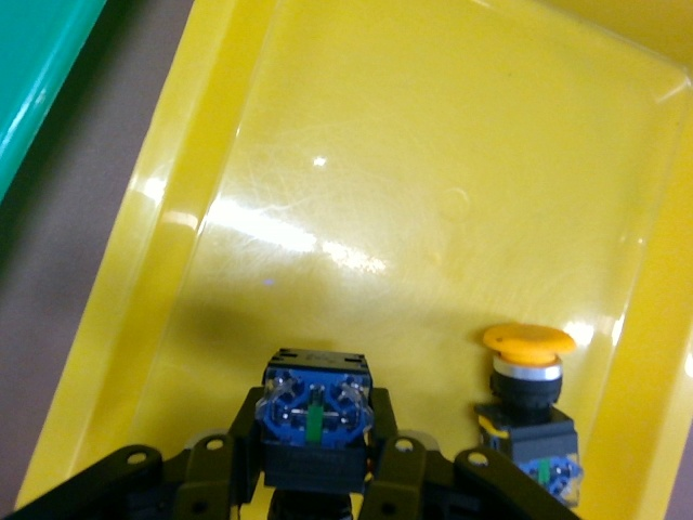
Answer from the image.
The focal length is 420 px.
> need distance the yellow tray at (386, 179) to the yellow-capped button at (527, 346)
Measure in cm. Digits only.
10
> How far off is the yellow tray from whoever took this picture (cm)? Digits only.
20
> Could you tell me how long the yellow-capped button is in the real world (cm)? Digits only.
4
